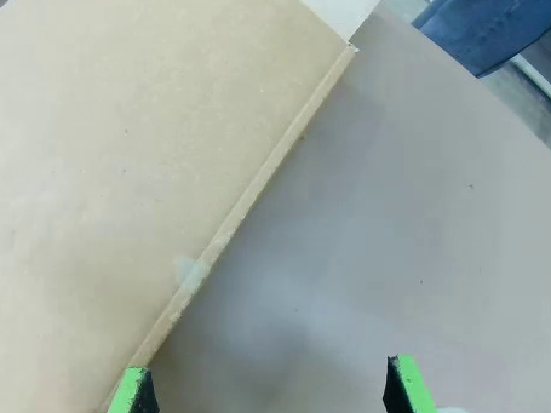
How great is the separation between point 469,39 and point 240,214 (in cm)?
85.5

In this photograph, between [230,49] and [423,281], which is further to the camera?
[423,281]

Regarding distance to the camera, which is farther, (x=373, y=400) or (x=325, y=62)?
(x=373, y=400)

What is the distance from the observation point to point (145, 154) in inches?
5.65

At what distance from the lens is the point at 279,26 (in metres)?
0.169

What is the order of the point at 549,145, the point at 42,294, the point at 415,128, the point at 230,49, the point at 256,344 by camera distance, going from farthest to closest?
the point at 549,145
the point at 415,128
the point at 256,344
the point at 230,49
the point at 42,294

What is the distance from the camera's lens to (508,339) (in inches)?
11.06

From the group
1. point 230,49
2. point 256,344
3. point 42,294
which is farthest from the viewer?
point 256,344

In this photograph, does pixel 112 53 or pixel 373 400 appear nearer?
pixel 112 53

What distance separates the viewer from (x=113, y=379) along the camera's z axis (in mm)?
133

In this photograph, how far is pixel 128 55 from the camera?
5.61 inches

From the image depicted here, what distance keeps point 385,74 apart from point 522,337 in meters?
0.222

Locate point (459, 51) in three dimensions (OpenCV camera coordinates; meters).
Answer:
(0.400, -0.342, 0.859)

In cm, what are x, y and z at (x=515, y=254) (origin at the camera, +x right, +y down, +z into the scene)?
(18.3, 3.3, 29.9)

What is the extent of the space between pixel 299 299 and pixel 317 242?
37mm

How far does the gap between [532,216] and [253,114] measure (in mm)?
263

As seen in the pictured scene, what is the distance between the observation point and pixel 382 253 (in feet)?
0.912

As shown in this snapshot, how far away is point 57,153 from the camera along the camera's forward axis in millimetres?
130

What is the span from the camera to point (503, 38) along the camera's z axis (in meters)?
0.760

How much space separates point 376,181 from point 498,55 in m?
0.728

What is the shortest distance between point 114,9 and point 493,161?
0.945ft

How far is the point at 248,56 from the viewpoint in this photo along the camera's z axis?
0.162 m

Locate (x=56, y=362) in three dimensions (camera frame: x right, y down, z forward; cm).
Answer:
(-7.2, 5.0, 12.5)
